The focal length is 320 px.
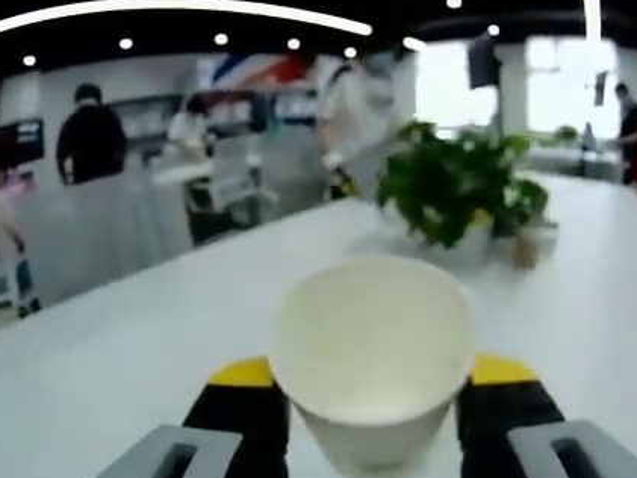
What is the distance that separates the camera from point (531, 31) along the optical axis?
3506mm

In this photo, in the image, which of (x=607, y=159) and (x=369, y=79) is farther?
(x=607, y=159)

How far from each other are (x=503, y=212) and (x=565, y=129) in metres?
3.65

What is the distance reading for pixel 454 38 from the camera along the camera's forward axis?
4.36m

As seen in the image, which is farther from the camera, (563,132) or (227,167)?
(563,132)

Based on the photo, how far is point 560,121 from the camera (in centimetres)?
369.4

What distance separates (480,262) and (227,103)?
5002mm

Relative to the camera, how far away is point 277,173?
285.7 cm

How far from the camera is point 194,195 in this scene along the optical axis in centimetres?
259.5

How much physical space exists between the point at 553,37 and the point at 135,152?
6.59 m

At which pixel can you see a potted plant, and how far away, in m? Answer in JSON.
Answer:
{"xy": [459, 192], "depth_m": 0.535}

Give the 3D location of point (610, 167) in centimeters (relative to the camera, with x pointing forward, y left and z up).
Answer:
(195.4, -259.7, 61.5)

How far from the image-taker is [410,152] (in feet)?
1.96

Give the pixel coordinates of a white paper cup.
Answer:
[372, 362]

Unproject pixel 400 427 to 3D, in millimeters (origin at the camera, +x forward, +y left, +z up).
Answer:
(69, -19, -47)

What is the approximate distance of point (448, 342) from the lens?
0.08 m

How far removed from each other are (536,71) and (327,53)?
12.741 feet

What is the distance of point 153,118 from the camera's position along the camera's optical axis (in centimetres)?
408.7

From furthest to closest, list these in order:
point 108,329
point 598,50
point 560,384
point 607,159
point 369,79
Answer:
point 598,50
point 607,159
point 369,79
point 108,329
point 560,384
